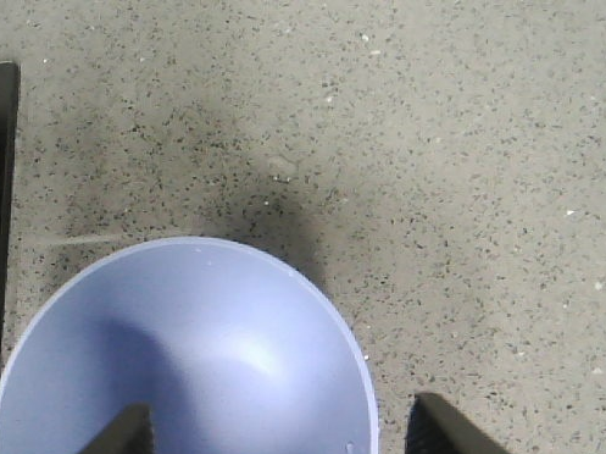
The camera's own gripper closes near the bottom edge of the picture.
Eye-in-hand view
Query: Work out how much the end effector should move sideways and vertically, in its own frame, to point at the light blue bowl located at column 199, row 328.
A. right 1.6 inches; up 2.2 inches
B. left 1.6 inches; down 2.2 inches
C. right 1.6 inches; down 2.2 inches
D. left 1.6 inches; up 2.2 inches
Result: B.
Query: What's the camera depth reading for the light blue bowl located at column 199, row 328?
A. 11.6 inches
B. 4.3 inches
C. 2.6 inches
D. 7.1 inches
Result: A.
